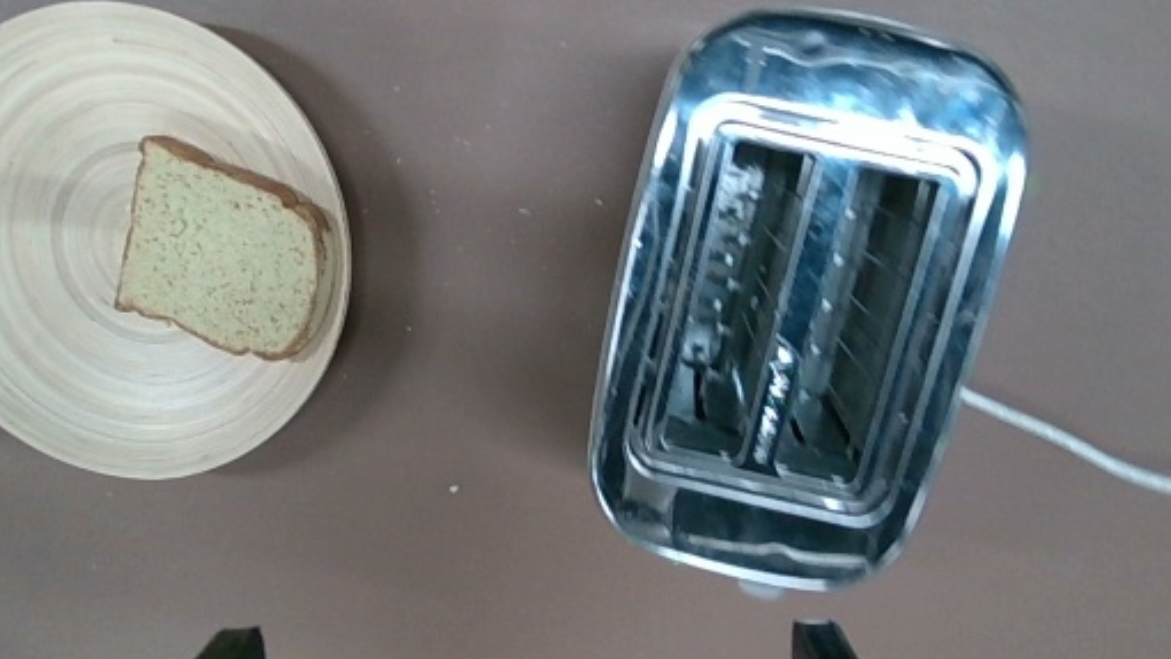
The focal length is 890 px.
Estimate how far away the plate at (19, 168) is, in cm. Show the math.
True size ≈ 30.4 cm
Edge pixels: (123, 5), (123, 476)
Size in pixels = 476 - 5 = 471 px
Depth = focal length × true size / size in pixels = 890 × 30.4 / 471 = 57.4 cm
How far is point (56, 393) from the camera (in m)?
0.598
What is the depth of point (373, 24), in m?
0.551
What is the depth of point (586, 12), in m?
0.534
